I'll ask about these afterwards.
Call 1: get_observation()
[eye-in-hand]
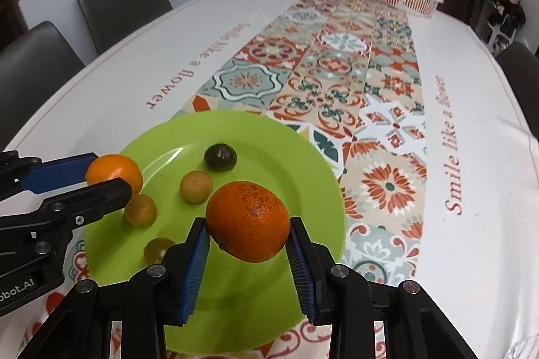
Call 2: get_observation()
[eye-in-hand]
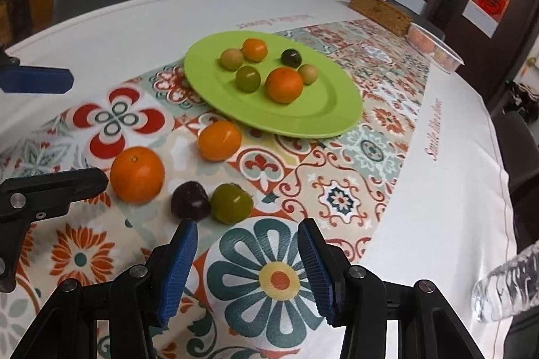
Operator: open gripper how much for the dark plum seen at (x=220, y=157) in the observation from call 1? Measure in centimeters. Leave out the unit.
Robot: 3.0
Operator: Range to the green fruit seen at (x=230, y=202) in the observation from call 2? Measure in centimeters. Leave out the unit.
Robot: 15.9
